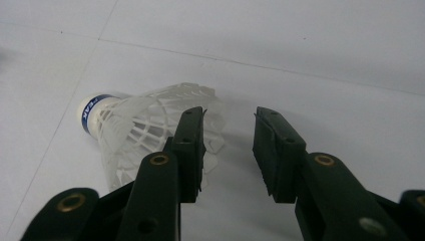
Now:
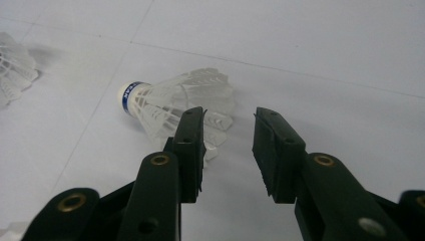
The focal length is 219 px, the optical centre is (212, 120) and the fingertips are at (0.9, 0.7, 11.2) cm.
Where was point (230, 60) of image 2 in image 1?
[220, 59]
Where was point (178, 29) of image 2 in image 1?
[156, 21]
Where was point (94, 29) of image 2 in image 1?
[55, 23]
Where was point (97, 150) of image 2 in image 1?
[61, 178]
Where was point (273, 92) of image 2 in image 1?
[274, 98]
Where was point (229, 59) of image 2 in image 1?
[218, 58]
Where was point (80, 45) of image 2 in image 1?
[39, 45]
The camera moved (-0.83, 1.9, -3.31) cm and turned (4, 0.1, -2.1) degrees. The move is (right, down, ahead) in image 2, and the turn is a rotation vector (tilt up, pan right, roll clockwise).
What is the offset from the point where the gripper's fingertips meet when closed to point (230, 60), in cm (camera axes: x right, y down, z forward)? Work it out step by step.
In image 1: (220, 59)
Lens distortion: small
Without the rotation = (220, 59) rotated by (-4, -0.1, 2.1) degrees = (221, 76)
Disparity in y = 76 − 60 = 16 px
Pixels from centre = 76 − 120 = -44 px
Depth = (focal length × move down − pixels from centre × move ahead) ÷ disparity = (219 × 1.9 − (-44) × (-3.31)) ÷ 16 = (416.1 − 145.64) ÷ 16 = 270.46 ÷ 16 = 16.9 cm
Right of the camera = (x − centre x) × depth ÷ focal length = (230 − 212) × 16.9 ÷ 219 = 1.4 cm
Down from the camera = (y − centre y) × depth ÷ focal length = (60 − 120) × 16.9 ÷ 219 = -4.6 cm
From the fingertips = (right, down, depth) − fingertips = (1.4, -4.6, 16.9) − (0.9, 0.7, 11.2) = (0.5, -5.3, 5.7) cm
Between the fingers? no
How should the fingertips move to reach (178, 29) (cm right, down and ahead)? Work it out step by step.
In image 1: (156, 21)
Lens distortion: small
Without the rotation = (156, 21) rotated by (-4, -0.1, 2.1) degrees = (160, 37)
Disparity in x = 160 − 178 = -18 px
Pixels from centre = 160 − 212 = -52 px
Depth = (focal length × move right − pixels from centre × move ahead) ÷ disparity = (219 × (-0.83) − (-52) × (-3.31)) ÷ (-18) = (-181.77 − 172.12) ÷ (-18) = -353.89 ÷ (-18) = 19.7 cm
Right of the camera = (x − centre x) × depth ÷ focal length = (178 − 212) × 19.7 ÷ 219 = -3.1 cm
Down from the camera = (y − centre y) × depth ÷ focal length = (29 − 120) × 19.7 ÷ 219 = -8.2 cm
From the fingertips = (right, down, depth) − fingertips = (-3.1, -8.2, 19.7) − (0.9, 0.7, 11.2) = (-4.0, -8.9, 8.5) cm
Between the fingers? no
